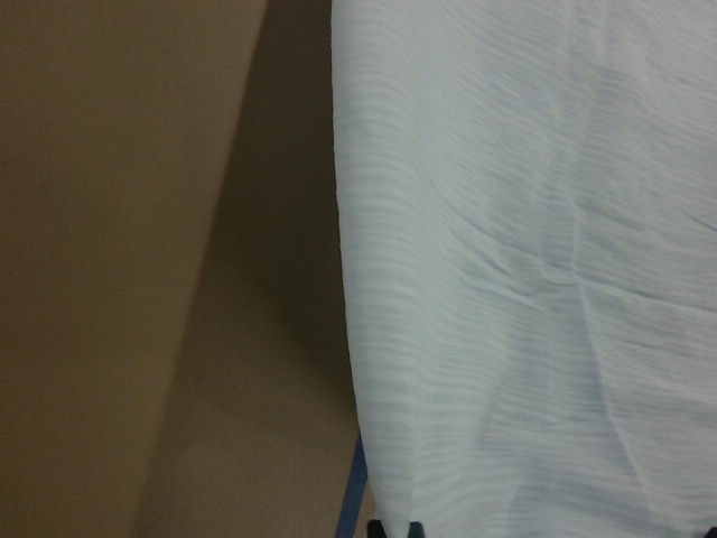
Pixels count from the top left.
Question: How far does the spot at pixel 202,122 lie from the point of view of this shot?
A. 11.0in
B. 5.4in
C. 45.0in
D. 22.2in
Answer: A. 11.0in

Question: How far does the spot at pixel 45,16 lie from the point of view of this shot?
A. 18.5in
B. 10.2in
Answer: B. 10.2in

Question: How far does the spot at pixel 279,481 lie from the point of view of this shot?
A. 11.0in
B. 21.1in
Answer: A. 11.0in

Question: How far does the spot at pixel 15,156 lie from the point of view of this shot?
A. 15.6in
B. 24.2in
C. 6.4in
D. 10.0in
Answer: D. 10.0in

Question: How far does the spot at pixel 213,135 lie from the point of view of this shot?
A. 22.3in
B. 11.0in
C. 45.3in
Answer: B. 11.0in

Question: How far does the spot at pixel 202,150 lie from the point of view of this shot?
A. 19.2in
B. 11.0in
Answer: B. 11.0in

